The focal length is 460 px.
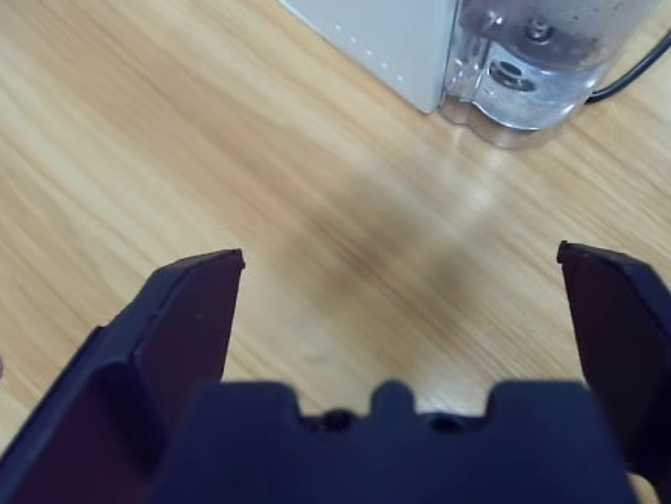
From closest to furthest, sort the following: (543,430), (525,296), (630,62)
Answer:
(543,430), (525,296), (630,62)

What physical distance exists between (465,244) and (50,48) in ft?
0.944

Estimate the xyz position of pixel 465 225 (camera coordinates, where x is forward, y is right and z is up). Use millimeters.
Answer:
(259, 75, 15)

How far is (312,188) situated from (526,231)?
12.7 centimetres

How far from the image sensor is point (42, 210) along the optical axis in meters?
0.292

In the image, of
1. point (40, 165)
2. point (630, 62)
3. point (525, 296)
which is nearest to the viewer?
point (525, 296)

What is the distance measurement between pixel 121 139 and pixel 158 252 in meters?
0.075

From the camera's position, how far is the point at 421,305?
253 mm

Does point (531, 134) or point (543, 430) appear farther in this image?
point (531, 134)

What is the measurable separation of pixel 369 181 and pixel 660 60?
195mm

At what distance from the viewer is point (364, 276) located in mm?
260

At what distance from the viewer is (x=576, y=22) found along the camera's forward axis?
16.3 centimetres

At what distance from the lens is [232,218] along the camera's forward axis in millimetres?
277

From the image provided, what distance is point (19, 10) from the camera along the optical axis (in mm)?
326

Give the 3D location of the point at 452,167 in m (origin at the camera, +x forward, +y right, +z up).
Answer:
(0.268, 0.069, 0.050)

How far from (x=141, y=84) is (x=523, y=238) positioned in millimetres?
250

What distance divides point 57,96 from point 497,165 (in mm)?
272

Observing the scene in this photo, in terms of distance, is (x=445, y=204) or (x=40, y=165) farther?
(x=40, y=165)

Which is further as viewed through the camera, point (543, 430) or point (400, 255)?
point (400, 255)

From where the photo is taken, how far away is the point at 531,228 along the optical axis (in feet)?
0.833

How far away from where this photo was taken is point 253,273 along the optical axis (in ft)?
0.880

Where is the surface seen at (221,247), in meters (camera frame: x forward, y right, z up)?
(0.274, -0.065, 0.002)

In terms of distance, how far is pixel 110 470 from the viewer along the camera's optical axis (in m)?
0.076
